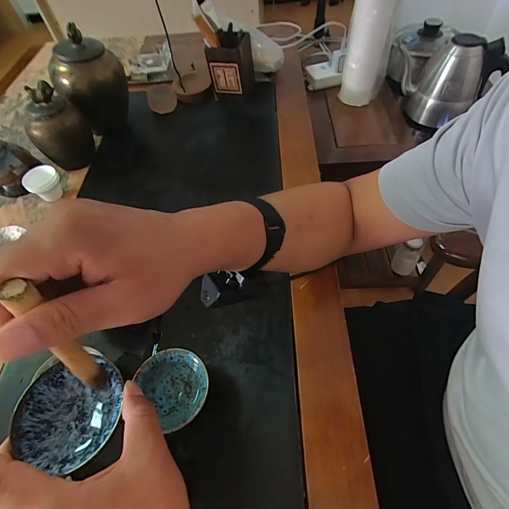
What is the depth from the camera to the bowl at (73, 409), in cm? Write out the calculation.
Opposite edges: (59, 361), (59, 476)
True size parallel to the image plane ≈ 9.4 cm
Size in pixels = 476 - 361 = 115 px
Focal length ≈ 310 px
Distance from the camera = focal length × true size / size in pixels = 310 × 9.4 / 115 = 25.3 cm
